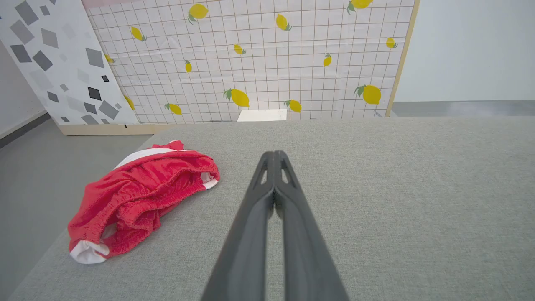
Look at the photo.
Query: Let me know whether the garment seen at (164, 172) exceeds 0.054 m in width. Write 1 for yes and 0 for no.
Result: 1
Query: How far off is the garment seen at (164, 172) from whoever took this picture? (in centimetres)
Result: 27.5 cm
